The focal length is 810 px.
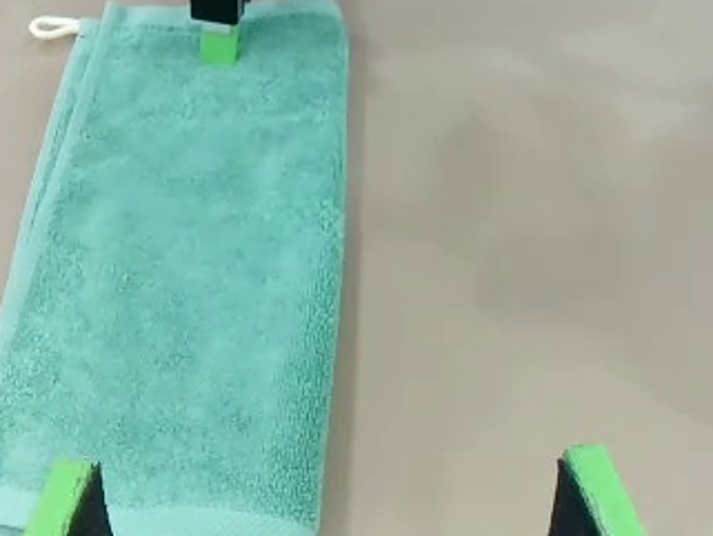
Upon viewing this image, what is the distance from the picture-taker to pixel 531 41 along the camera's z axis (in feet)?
1.74

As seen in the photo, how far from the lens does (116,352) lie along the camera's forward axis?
371 mm

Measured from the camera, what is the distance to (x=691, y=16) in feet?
1.87

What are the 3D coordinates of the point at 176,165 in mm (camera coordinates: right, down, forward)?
(-99, -56, 435)

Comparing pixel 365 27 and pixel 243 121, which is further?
pixel 365 27

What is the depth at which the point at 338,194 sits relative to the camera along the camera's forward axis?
0.43 meters

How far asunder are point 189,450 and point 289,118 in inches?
7.98

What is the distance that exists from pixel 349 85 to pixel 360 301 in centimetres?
15.6

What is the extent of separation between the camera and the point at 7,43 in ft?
1.62

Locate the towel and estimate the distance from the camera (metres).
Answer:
(189, 308), 0.389 metres

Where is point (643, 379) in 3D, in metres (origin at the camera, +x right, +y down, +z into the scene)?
(0.146, 0.057, 0.390)

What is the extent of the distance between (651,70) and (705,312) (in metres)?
0.20

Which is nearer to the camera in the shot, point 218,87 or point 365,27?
point 218,87

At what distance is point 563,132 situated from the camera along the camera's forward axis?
48.3 centimetres

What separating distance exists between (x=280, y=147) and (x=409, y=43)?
0.13 m

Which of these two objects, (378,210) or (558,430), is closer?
(558,430)

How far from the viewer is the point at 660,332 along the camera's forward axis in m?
0.41

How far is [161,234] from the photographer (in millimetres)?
410
